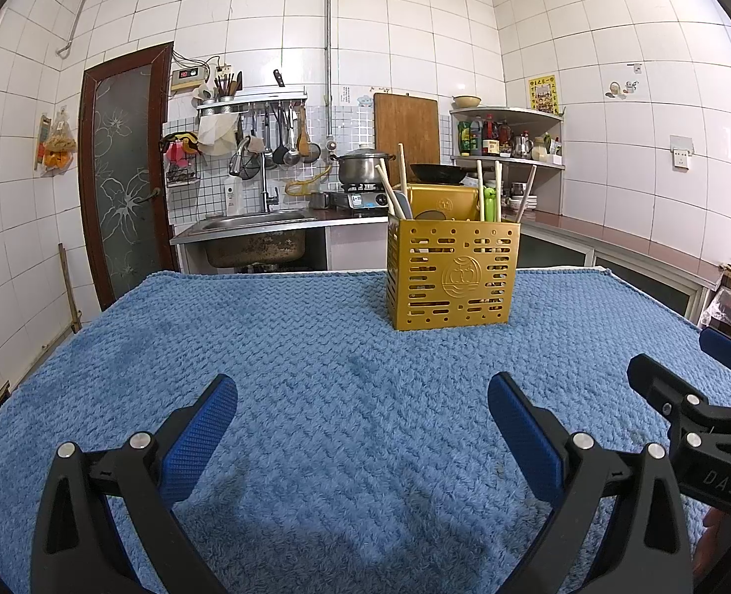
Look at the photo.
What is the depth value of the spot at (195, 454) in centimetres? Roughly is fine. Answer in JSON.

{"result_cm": 7}

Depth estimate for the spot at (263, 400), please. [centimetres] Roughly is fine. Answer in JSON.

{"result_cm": 24}

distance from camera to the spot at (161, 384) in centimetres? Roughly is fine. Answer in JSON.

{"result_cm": 24}

